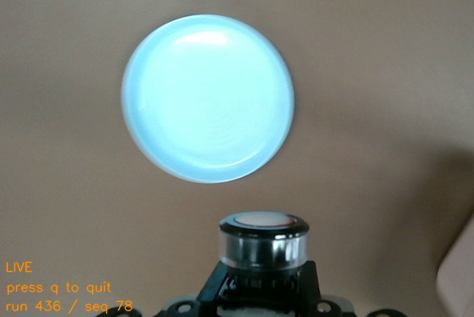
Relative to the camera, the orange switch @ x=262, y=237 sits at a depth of 0.127 meters.
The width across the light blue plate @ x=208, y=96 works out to 0.190 meters.
